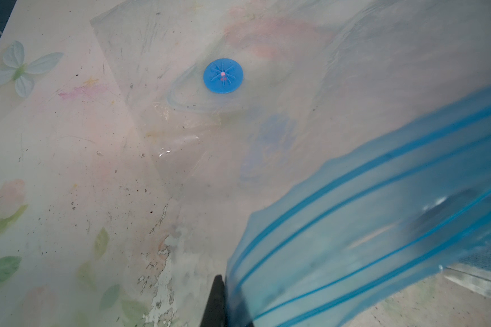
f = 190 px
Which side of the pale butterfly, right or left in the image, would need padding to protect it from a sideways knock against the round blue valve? right
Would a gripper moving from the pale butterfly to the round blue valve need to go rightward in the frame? yes
